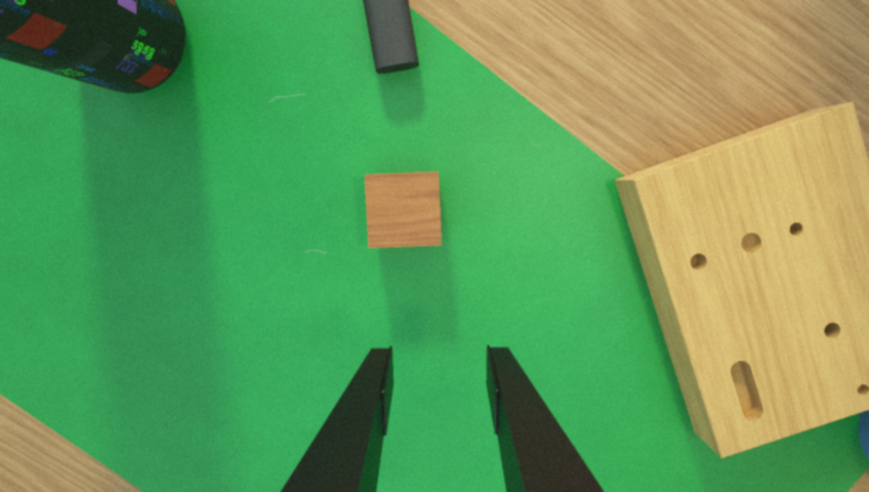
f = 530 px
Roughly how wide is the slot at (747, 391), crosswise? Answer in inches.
0.4
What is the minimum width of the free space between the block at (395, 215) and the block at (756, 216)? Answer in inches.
3.3
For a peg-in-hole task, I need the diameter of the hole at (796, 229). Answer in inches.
0.2
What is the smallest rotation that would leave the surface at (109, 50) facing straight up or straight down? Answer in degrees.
90
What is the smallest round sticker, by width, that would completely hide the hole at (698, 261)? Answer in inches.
0.3
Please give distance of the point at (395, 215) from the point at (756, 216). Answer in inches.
6.1
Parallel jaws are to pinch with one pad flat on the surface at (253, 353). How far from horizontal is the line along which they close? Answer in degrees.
90
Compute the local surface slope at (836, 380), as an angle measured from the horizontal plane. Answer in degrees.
0
